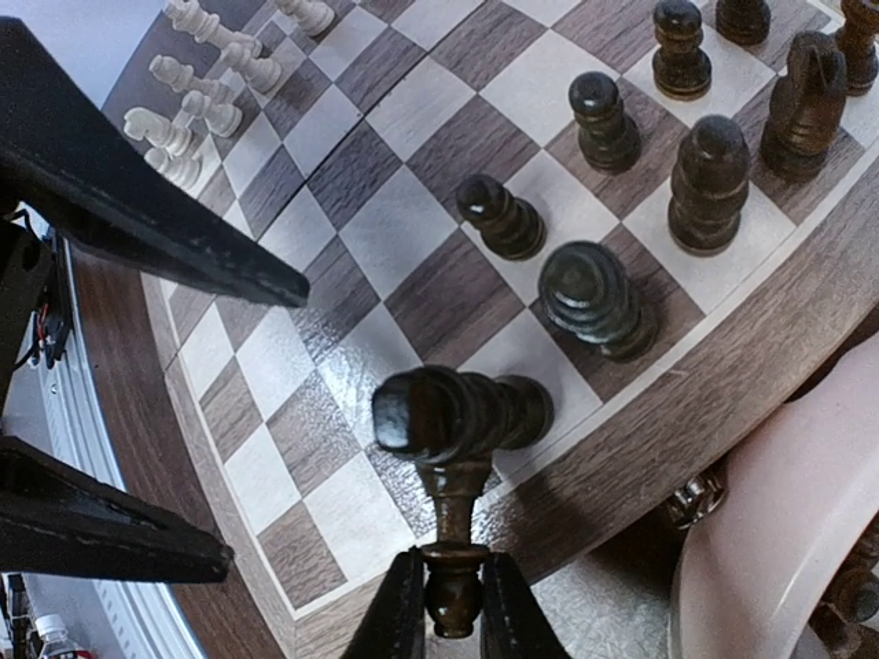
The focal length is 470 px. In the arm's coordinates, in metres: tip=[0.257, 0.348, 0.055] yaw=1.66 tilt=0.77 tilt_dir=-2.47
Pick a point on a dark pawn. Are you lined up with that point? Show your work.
Dark pawn: pixel (609, 131)
Spot straight below the gripper: (453, 575)
Error right in the picture ≈ 0.040 m
Error up in the picture ≈ 0.093 m
Picture right, in the arm's axes = (cos(yaw), sin(yaw)) = (cos(1.66), sin(1.66)) = (-0.089, 0.996)
Picture up, in the arm's axes = (-sin(yaw), cos(yaw)) = (-0.996, -0.089)
Move = error right * picture right + error up * picture up = 0.040 * (-0.089, 0.996) + 0.093 * (-0.996, -0.089) = (-0.096, 0.032) m
New position = tip + move = (0.257, 0.348) + (-0.096, 0.032) = (0.161, 0.380) m
Distance to move = sqrt((-0.096)^2 + 0.032^2) = 0.101 m
Lined up (within 0.02 m)? 0.101 >= 0.02, so no
